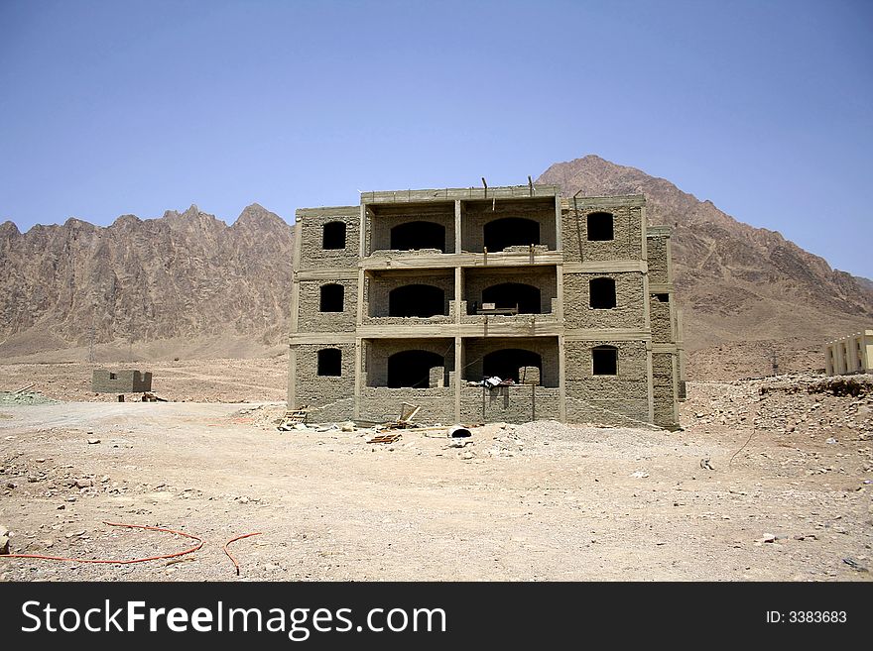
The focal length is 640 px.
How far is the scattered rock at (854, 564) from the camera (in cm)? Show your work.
Edge pixels: (841, 561), (870, 569)
Real size: about 30.3 cm
Apparent size = sqrt((870 - 841)^2 + (569 - 561)^2) = 30 px
Distance = focal length * real size / apparent size = 640 * 30.3 / 30 = 646.4 cm
